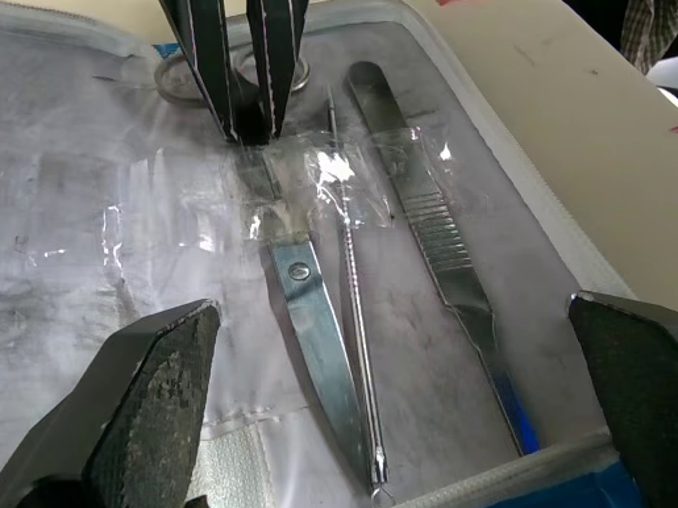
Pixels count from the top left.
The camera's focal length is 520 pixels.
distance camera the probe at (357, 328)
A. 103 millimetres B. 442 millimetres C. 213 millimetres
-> A
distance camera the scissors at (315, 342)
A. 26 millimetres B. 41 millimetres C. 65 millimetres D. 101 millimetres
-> D
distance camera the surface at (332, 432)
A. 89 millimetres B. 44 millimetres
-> A
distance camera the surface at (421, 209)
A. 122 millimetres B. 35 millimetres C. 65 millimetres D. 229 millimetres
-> A
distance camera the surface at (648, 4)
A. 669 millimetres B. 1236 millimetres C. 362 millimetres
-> A
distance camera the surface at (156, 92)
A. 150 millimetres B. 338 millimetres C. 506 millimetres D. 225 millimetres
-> A
